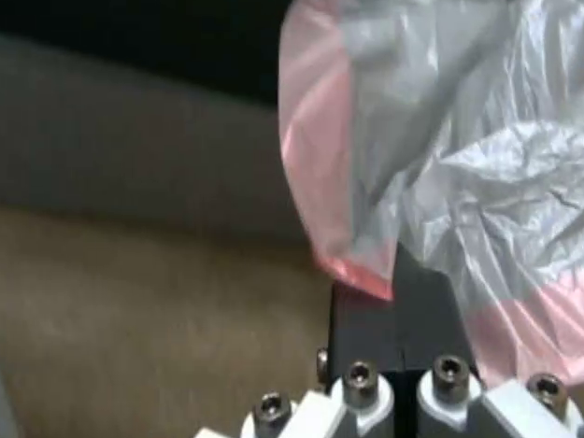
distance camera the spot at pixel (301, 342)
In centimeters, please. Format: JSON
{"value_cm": 66.4}
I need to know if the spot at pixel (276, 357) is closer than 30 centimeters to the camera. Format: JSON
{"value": false}
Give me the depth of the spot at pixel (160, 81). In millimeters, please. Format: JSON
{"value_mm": 645}
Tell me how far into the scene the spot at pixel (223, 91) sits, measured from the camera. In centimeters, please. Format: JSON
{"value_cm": 64.8}
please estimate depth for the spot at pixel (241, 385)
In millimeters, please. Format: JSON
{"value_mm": 617}
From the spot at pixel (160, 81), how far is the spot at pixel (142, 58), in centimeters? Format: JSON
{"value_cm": 3.1}
